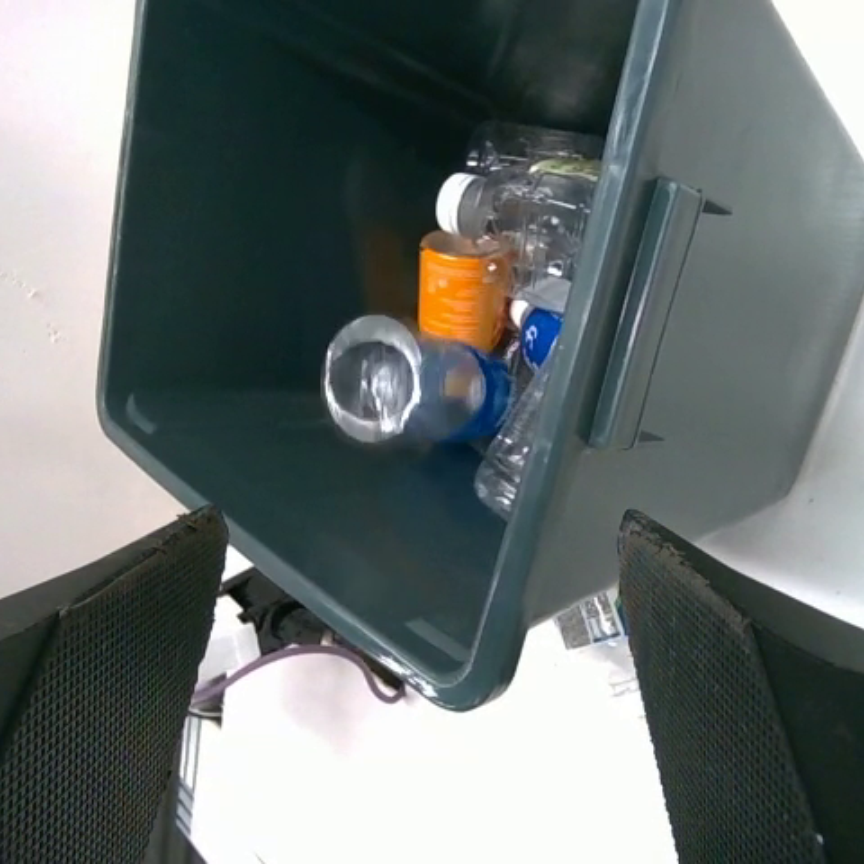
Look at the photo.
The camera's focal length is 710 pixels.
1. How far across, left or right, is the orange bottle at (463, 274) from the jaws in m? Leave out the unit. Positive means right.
+0.013
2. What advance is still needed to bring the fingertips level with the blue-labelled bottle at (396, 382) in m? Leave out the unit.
0.179
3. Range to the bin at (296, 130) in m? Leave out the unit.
0.429
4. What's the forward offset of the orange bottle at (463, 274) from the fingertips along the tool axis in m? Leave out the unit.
0.306
